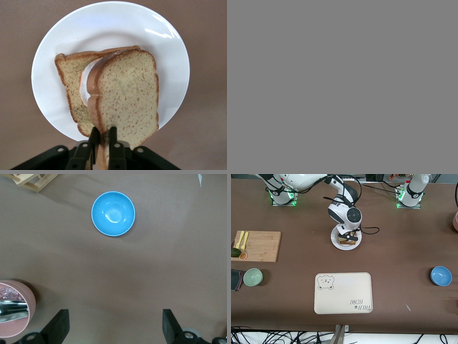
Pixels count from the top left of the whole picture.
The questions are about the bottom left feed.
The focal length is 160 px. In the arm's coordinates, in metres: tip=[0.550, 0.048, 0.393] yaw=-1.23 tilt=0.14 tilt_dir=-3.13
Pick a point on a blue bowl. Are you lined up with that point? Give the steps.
Blue bowl: at (113, 213)
Where the gripper would land: (128, 245)
Gap right in the picture: about -0.045 m
Gap up in the picture: about 0.108 m
Picture right, in the arm's axes = (cos(yaw), sin(yaw)) = (cos(-1.23), sin(-1.23)) = (0.334, -0.942)
Picture up, in the arm's axes = (-sin(yaw), cos(yaw)) = (0.942, 0.334)
Move = gap right * picture right + gap up * picture up = -0.045 * (0.334, -0.942) + 0.108 * (0.942, 0.334) = (0.087, 0.078) m
Target = tip + move = (0.550, 0.048) + (0.087, 0.078) = (0.637, 0.126) m
Distance to move = sqrt(0.087^2 + 0.078^2) = 0.117 m
Lined up (within 0.02 m)? 0.117 >= 0.02, so no
